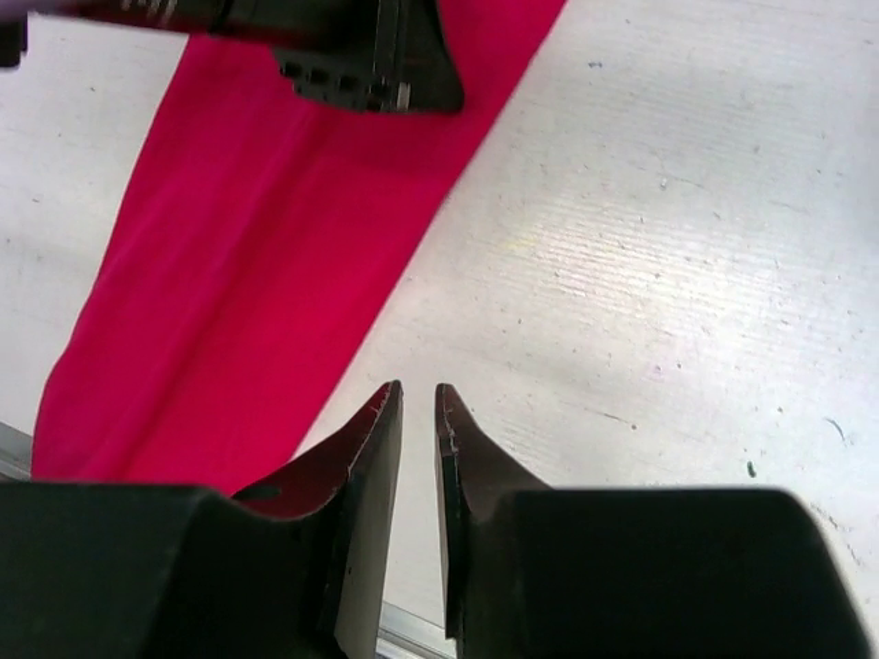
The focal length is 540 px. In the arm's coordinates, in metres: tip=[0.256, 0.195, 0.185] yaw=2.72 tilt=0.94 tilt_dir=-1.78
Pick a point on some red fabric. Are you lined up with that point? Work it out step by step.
Red fabric: at (276, 213)
Going straight down, the gripper lands at: (510, 373)
Error right in the picture ≈ -0.148 m
Error up in the picture ≈ 0.100 m
Picture right, in the arm's axes = (cos(yaw), sin(yaw)) = (cos(2.72), sin(2.72)) = (-0.912, 0.409)
Picture up, in the arm's axes = (-sin(yaw), cos(yaw)) = (-0.409, -0.912)
Move = error right × picture right + error up × picture up = -0.148 × (-0.912, 0.409) + 0.100 × (-0.409, -0.912) = (0.094, -0.152) m
New position = tip + move = (0.256, 0.195) + (0.094, -0.152) = (0.350, 0.043) m
Length of the move = √(0.094² + (-0.152)²) = 0.179 m
Lined up (within 0.02 m)? 0.179 ≥ 0.02, so no
